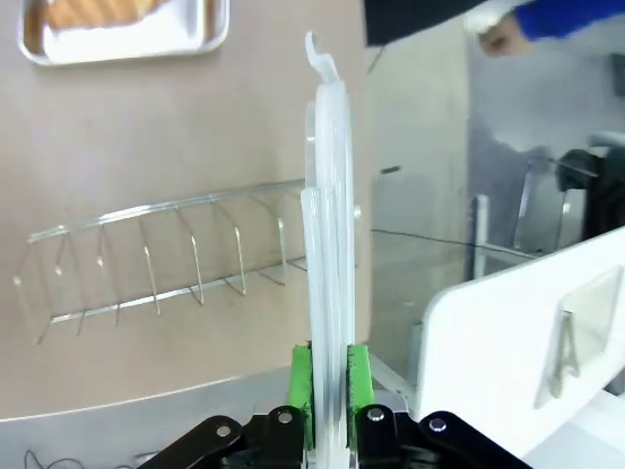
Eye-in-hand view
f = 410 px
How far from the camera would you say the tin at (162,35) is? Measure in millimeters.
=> 342 mm
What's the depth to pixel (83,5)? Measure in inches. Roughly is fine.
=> 12 in
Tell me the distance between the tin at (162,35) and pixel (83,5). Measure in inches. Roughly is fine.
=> 3 in
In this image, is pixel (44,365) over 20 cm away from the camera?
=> Yes
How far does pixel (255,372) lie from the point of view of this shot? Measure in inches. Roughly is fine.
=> 17 in
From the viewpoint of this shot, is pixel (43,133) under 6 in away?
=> No
